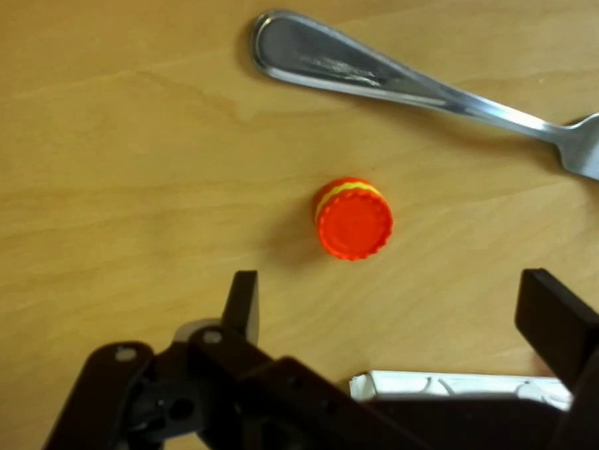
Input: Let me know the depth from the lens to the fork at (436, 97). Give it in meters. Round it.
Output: Roughly 0.19 meters.
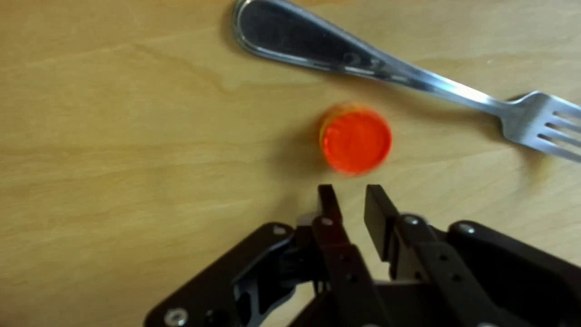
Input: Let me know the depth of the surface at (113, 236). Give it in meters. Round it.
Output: Roughly 0.18 meters.
